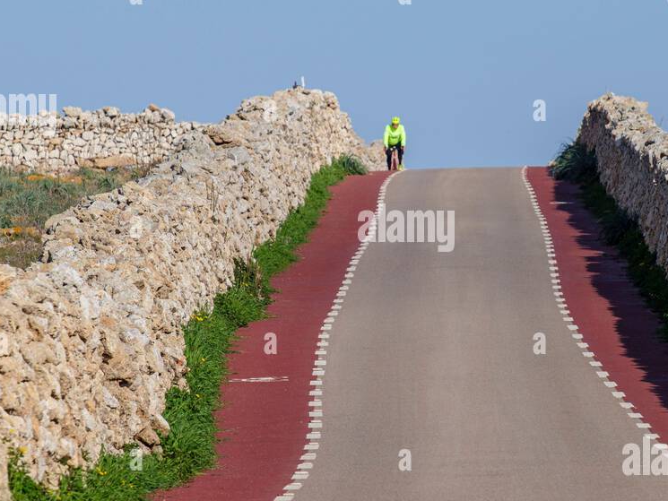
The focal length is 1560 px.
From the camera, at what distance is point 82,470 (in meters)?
17.0

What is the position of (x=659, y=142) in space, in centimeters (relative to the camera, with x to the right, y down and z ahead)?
(771, -255, 3675)

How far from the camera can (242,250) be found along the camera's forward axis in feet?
105

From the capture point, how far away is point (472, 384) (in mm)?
23577

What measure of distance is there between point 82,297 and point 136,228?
223 inches

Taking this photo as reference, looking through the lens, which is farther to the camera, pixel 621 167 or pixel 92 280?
pixel 621 167

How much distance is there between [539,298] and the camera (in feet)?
99.5

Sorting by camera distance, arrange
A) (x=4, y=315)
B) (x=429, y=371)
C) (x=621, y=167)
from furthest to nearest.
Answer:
(x=621, y=167) → (x=429, y=371) → (x=4, y=315)

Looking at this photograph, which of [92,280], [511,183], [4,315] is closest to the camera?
[4,315]

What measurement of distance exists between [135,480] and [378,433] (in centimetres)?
410

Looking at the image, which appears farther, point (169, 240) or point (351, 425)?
point (169, 240)

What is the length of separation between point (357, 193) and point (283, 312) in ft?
51.4

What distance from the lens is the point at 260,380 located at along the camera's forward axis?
2487 centimetres

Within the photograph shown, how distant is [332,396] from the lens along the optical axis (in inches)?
922

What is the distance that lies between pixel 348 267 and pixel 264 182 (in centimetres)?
330

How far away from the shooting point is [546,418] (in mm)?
21345

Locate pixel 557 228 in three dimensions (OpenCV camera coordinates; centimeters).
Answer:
(558, -54, 3886)

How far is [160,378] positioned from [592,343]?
883cm

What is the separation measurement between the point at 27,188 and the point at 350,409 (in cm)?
2604

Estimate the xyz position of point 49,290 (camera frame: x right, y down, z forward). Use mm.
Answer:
(-3098, 441, 17204)

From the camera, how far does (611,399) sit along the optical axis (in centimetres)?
2270

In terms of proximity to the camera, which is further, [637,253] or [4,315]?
[637,253]

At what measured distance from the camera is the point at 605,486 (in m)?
17.2
